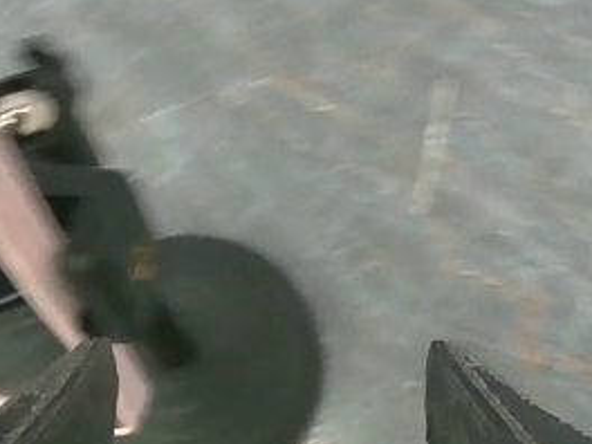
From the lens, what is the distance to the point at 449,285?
35.9 cm

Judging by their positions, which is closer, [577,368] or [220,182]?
[577,368]

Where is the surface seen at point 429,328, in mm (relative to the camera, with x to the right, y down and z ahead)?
(53, 43, 352)

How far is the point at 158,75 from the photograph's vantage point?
0.432m

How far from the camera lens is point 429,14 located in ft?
1.393

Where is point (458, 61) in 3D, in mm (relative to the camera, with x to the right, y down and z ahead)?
(75, -74, 409)

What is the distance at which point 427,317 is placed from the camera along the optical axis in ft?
1.162

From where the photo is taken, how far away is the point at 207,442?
1.095 ft

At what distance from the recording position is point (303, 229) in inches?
15.00

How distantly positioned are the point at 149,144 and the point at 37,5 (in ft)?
0.383

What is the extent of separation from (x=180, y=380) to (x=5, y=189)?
0.211 metres

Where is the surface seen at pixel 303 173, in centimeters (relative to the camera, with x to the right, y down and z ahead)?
(0.3, -2.1, 39.4)

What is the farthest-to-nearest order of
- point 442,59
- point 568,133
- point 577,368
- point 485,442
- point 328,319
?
point 442,59 → point 568,133 → point 328,319 → point 577,368 → point 485,442

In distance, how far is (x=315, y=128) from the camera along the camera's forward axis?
40.4cm

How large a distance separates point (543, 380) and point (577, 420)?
19 millimetres

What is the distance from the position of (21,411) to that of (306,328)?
0.817 ft

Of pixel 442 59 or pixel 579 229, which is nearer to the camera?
pixel 579 229

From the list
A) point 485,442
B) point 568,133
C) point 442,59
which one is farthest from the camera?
point 442,59

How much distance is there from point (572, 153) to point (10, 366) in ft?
0.868

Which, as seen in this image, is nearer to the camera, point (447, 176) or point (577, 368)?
point (577, 368)

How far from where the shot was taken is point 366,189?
15.16 inches

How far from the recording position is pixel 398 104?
40.3 centimetres
